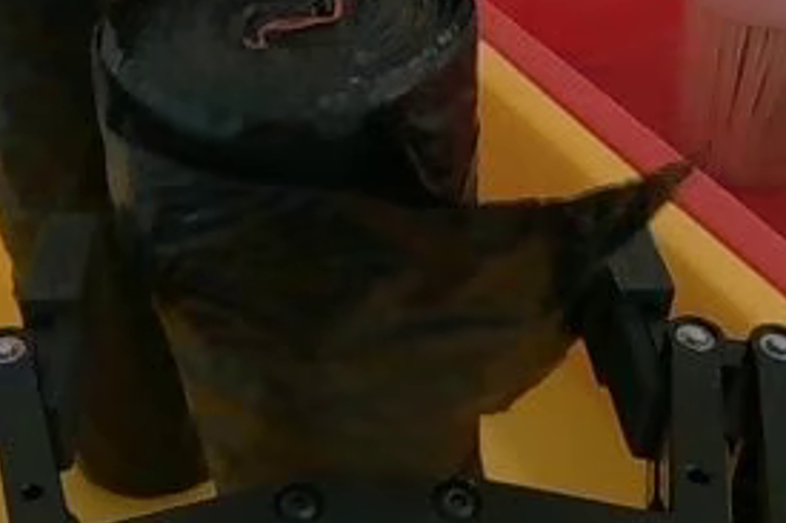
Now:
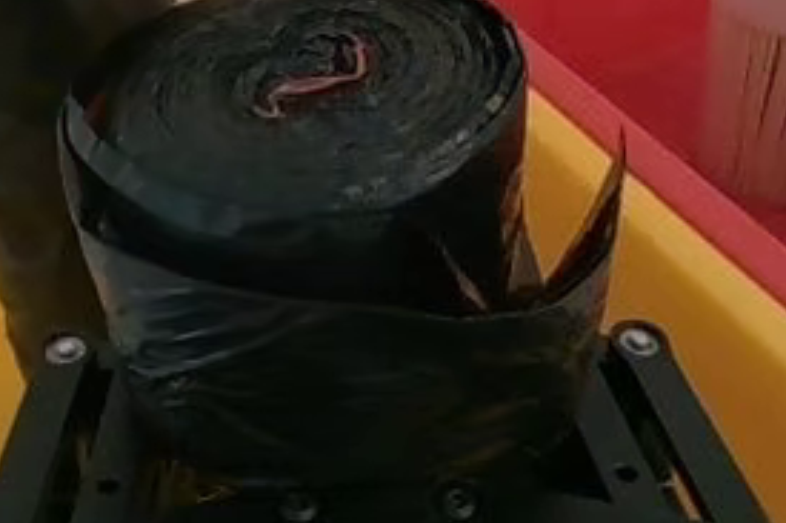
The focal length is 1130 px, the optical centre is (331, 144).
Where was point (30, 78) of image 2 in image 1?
[45, 32]
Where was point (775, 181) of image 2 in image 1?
[746, 163]
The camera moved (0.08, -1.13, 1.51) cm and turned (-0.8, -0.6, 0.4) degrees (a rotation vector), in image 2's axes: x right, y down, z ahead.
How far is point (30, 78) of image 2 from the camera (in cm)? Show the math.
In image 1: (45, 32)
Lens distortion: small
Without the rotation = (45, 32) rotated by (0.8, 0.6, -0.4) degrees = (56, 18)
Disparity in y = 18 - 78 = -60 px
Pixels from centre = 18 - 144 = -126 px
Depth = (focal length * move down - pixels from centre * move ahead) / disparity = (1130 * (-1.13) - (-126) * 1.51) / (-60) = (-1276.9 - (-190.26)) / (-60) = -1086.64 / (-60) = 18.1 cm
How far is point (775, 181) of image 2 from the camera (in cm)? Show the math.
In image 1: (746, 163)
Lens distortion: small
Without the rotation = (746, 163) rotated by (0.8, 0.6, -0.4) degrees = (759, 144)
Disparity in y = 144 - 181 = -37 px
Pixels from centre = 144 - 144 = 0 px
Depth = (focal length * move down - pixels from centre * move ahead) / disparity = (1130 * (-1.13) - 0 * 1.51) / (-37) = (-1276.9 - 0) / (-37) = -1276.9 / (-37) = 34.5 cm
